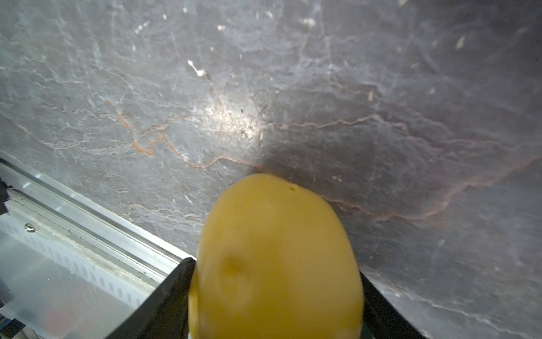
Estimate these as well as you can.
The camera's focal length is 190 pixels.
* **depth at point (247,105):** 3.1in
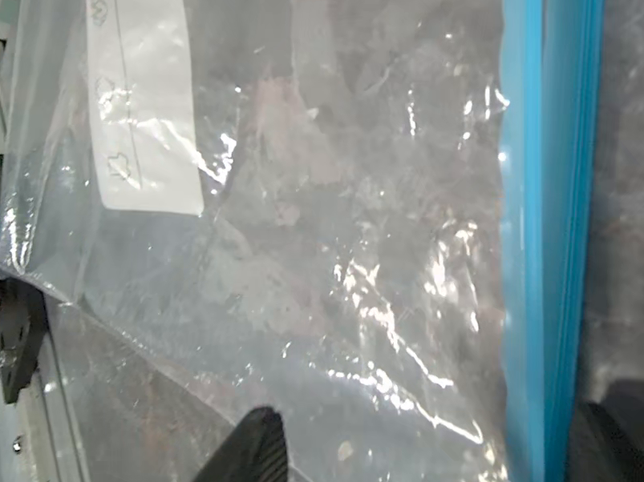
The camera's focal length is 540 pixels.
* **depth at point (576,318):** 3.8in
